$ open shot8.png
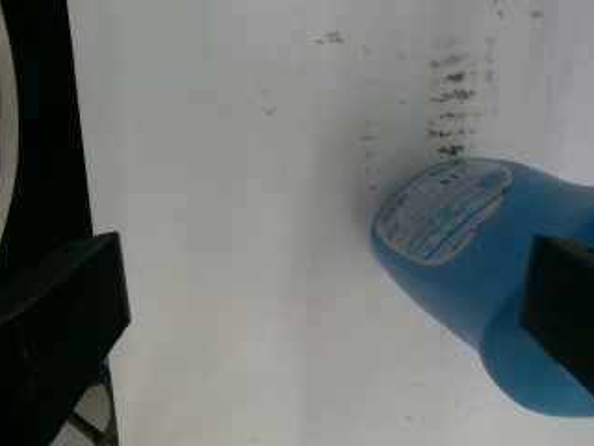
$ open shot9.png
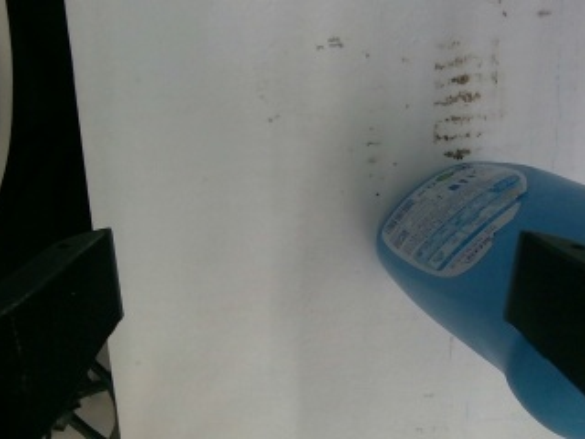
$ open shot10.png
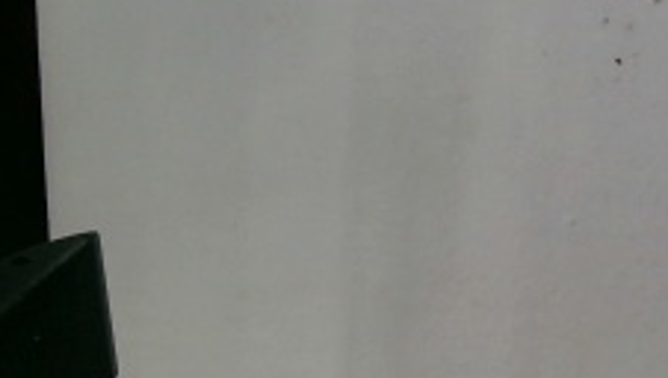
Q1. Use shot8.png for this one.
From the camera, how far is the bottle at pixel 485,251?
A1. 151 mm

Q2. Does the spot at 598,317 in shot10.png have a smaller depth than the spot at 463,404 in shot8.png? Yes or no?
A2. yes

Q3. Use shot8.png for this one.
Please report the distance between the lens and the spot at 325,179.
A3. 263 mm

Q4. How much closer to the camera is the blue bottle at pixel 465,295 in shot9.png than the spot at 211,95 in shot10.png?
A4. 60 mm

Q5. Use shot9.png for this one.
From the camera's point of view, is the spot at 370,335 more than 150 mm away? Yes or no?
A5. yes

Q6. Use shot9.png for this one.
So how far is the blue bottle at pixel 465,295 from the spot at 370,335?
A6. 133 mm

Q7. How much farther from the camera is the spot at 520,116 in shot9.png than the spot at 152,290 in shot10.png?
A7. 36 mm

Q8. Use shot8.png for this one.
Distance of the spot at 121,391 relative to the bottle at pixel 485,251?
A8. 260 mm

